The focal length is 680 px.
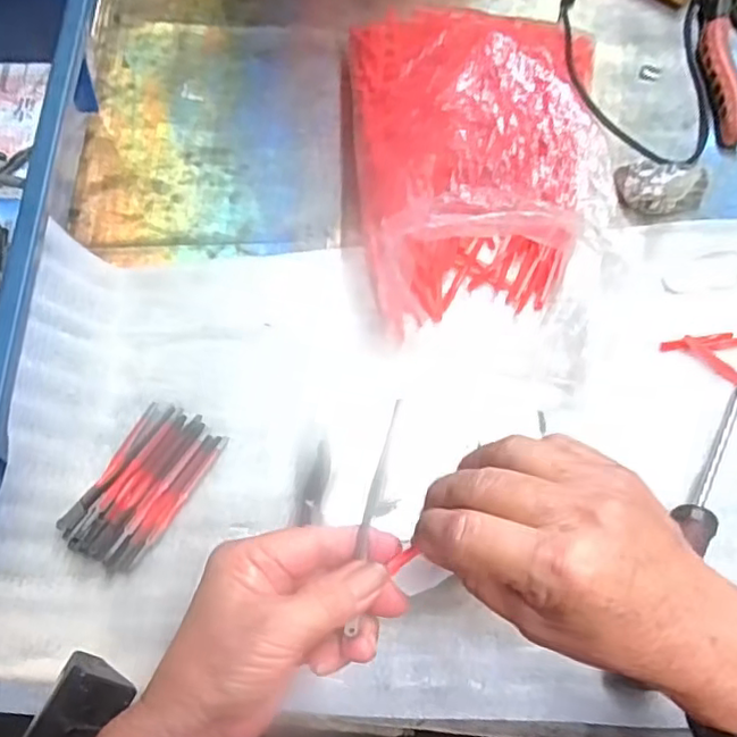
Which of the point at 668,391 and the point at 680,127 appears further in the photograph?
the point at 680,127

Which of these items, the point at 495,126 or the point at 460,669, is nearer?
the point at 460,669

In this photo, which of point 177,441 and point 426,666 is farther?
point 177,441

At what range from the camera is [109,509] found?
0.375m

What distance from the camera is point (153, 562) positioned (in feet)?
1.242

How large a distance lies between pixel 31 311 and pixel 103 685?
244 millimetres

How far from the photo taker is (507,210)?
0.435m

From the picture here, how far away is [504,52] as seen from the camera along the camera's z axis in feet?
1.634

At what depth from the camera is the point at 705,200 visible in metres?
0.547

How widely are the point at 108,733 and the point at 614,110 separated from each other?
55.1cm

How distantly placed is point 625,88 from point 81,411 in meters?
0.464

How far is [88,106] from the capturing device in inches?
20.10

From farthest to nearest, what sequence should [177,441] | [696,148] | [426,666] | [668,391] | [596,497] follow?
[696,148]
[668,391]
[177,441]
[426,666]
[596,497]

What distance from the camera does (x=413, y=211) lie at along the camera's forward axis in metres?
0.446

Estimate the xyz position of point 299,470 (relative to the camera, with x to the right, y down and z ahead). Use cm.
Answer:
(-4.6, 6.7, 41.9)

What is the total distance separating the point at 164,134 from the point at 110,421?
23.6cm

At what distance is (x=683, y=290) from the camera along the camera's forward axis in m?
0.507

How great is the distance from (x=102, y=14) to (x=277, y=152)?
198 mm

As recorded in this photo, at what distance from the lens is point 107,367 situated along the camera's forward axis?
17.22 inches

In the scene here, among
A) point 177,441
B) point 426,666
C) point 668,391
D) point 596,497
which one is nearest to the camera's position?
point 596,497

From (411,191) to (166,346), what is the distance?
0.181 m

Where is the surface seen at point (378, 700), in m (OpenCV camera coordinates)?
(0.005, 0.182, 0.346)

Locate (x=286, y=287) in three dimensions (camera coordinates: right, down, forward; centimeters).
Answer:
(-6.0, -4.9, 47.5)
